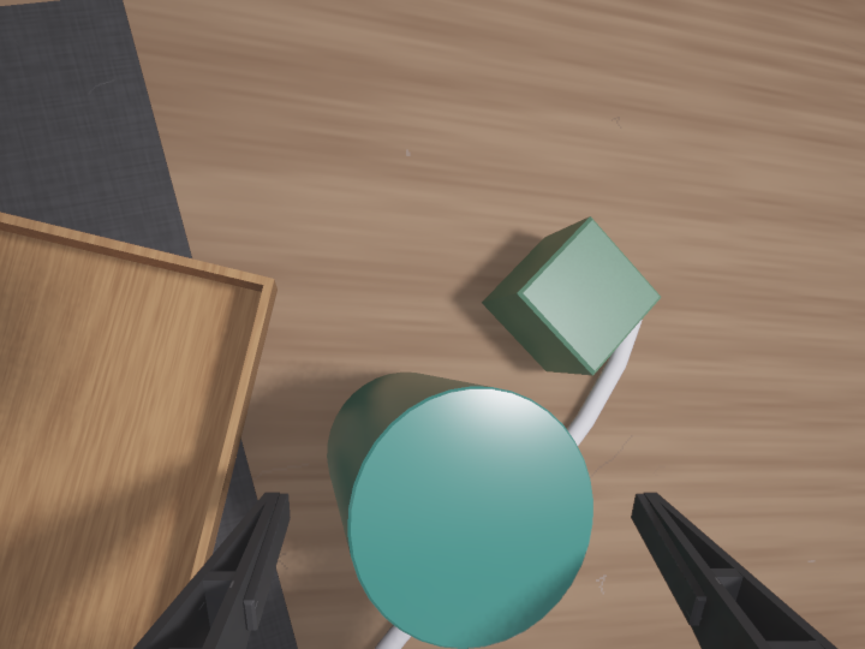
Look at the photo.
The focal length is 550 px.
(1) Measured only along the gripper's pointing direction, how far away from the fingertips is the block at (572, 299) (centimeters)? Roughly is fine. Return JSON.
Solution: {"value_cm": 5}
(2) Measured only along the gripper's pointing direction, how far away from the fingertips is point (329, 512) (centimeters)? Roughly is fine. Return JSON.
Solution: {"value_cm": 5}
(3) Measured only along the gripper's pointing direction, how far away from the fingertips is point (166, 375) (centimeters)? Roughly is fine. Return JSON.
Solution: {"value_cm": 5}
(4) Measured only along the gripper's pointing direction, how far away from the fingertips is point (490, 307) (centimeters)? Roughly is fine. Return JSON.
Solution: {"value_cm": 8}
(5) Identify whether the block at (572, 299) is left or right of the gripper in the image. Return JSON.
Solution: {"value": "right"}
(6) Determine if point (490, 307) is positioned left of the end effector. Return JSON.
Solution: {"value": false}
